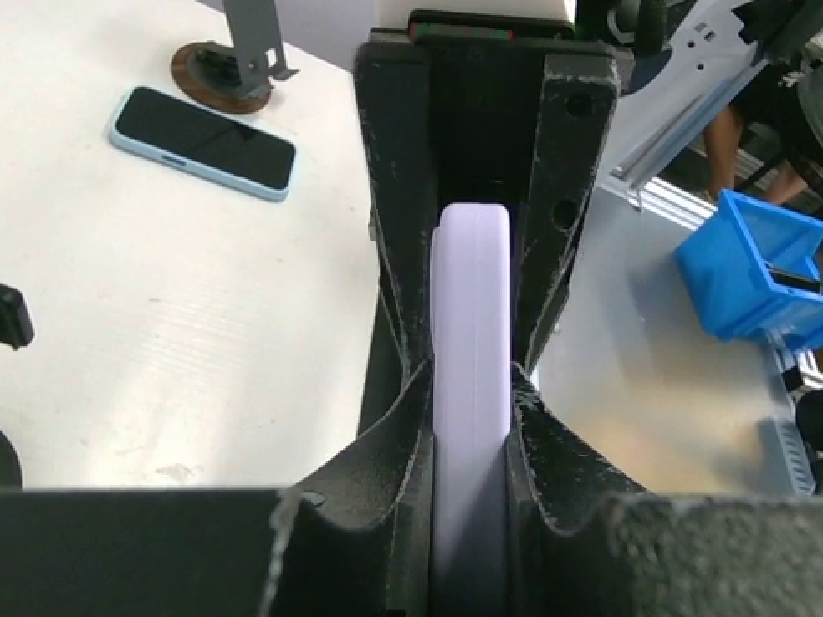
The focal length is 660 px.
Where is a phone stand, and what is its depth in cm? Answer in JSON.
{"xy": [218, 76], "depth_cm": 60.5}
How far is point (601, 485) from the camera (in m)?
0.079
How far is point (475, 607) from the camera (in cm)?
9.5
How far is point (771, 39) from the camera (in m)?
0.485
